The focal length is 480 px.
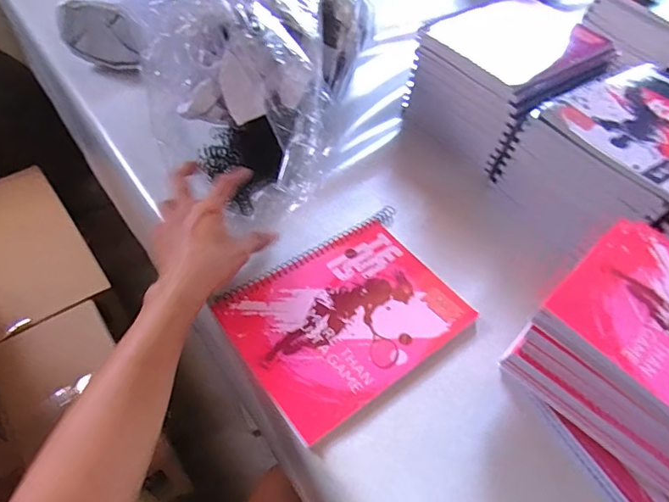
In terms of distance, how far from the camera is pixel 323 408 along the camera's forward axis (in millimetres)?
384

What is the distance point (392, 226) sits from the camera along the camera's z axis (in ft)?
1.695

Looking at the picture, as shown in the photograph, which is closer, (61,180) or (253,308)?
(253,308)

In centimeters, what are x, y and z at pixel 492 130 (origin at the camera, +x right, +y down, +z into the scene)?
(17.9, -13.7, 55.3)

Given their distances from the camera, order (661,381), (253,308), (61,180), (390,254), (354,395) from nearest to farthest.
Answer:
(661,381), (354,395), (253,308), (390,254), (61,180)

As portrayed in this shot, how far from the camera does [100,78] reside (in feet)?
2.095

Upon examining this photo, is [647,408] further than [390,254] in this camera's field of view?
No

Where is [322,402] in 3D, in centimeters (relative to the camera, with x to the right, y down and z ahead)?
(-0.9, 12.1, 38.7)

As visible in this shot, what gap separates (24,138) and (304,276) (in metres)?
1.221

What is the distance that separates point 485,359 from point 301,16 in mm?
355

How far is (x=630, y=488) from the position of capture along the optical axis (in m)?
0.361

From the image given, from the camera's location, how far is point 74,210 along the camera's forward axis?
1464 mm

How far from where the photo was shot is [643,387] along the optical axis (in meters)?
0.307

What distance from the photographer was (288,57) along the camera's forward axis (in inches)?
16.56

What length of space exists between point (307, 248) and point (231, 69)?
18.1cm

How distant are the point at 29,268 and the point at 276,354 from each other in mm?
803

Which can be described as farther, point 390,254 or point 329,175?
point 329,175

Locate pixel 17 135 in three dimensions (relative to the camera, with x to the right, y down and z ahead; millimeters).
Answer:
(-850, -310, 1292)

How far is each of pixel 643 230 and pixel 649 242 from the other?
0.039 feet

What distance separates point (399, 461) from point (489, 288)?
196 millimetres

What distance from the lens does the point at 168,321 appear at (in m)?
0.355

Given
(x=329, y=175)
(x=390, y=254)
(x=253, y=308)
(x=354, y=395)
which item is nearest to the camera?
(x=354, y=395)

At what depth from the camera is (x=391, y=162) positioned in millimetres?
609
